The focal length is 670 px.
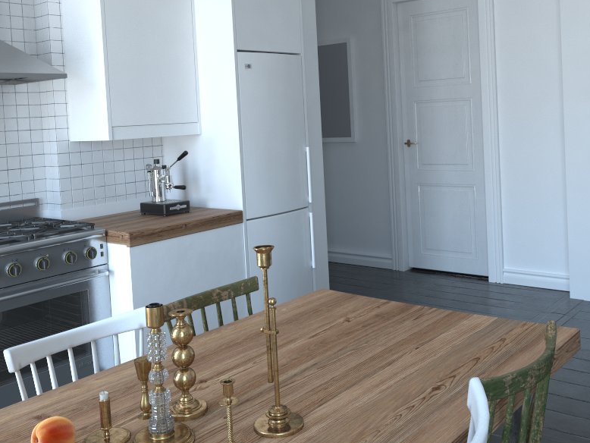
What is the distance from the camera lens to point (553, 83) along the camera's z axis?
4.81 meters

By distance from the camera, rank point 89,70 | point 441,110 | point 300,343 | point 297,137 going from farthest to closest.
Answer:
point 441,110 → point 297,137 → point 89,70 → point 300,343

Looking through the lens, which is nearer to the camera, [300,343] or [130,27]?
[300,343]

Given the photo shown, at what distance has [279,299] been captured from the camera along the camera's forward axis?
419 centimetres

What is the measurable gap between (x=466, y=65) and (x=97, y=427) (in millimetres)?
4468

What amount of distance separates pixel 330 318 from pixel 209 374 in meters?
0.56

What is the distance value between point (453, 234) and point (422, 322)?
11.6ft

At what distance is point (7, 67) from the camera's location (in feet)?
10.5

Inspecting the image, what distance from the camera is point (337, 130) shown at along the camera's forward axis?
6180 millimetres

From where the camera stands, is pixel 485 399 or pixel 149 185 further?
pixel 149 185

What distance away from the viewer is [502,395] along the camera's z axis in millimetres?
1500

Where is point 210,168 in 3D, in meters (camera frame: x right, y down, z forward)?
(-0.51, -0.33, 4.06)

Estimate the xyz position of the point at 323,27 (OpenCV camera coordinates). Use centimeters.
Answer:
(26, -182, 612)

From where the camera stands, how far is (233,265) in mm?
3915

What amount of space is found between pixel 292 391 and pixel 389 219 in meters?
4.32

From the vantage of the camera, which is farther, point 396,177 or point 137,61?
point 396,177

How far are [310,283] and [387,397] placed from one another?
276 cm

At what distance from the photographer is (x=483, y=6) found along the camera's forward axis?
5033mm

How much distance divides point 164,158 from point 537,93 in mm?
2794

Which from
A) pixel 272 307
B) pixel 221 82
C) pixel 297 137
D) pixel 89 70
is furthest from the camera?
pixel 297 137

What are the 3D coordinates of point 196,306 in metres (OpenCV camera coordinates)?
(-0.34, 0.29, 2.36)

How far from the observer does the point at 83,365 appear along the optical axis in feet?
11.3

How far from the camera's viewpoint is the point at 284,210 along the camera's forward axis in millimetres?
4175
